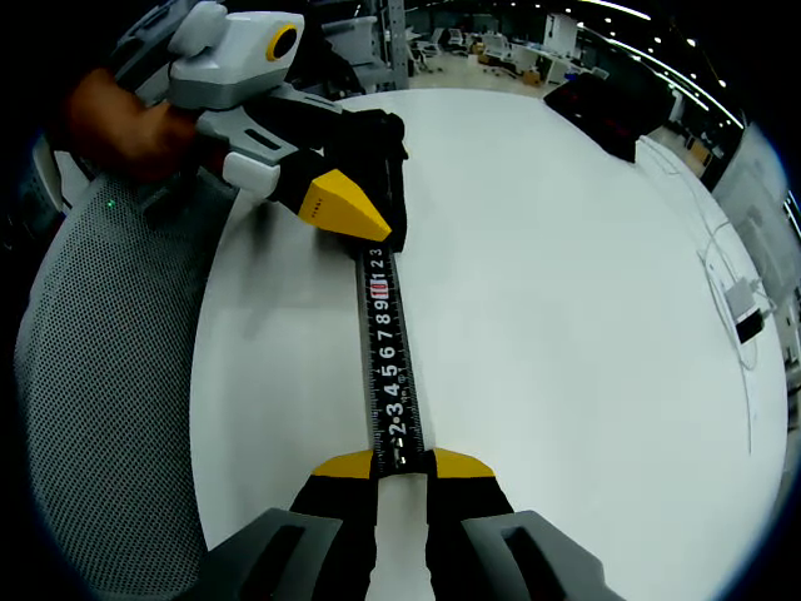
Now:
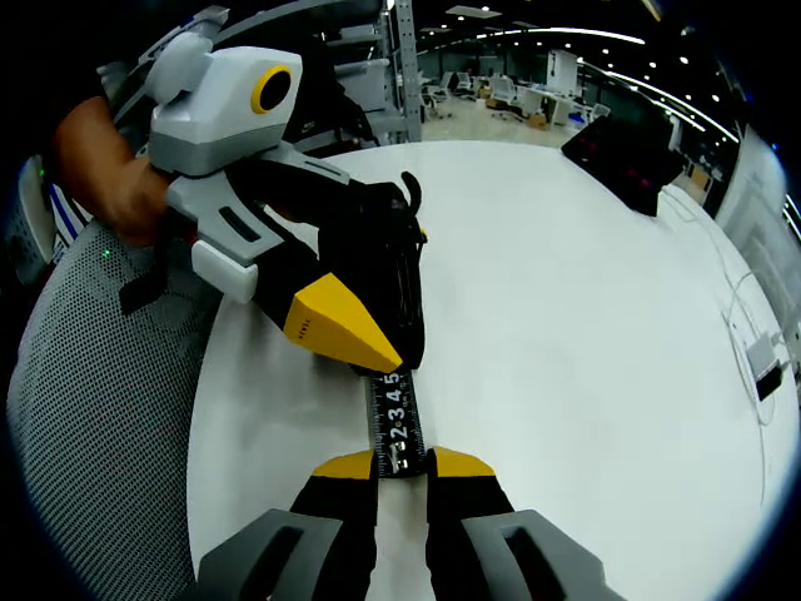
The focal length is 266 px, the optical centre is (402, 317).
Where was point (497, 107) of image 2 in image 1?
[490, 62]
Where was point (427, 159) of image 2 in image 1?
[413, 105]
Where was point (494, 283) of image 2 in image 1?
[469, 195]
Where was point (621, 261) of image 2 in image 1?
[592, 190]
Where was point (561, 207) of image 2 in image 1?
[536, 143]
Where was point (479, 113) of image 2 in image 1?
[471, 68]
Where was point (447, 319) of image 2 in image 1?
[427, 220]
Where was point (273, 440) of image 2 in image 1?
[275, 325]
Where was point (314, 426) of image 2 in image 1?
[312, 308]
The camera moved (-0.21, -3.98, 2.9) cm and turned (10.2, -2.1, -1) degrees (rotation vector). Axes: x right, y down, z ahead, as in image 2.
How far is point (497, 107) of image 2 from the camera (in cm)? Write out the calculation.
Match in image 1: (490, 62)
Lens distortion: too large to triangulate
Estimated depth ≈ 279.1 cm
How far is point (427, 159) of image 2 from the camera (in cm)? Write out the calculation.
Match in image 1: (413, 105)
Lens distortion: too large to triangulate
Estimated depth ≈ 36.2 cm
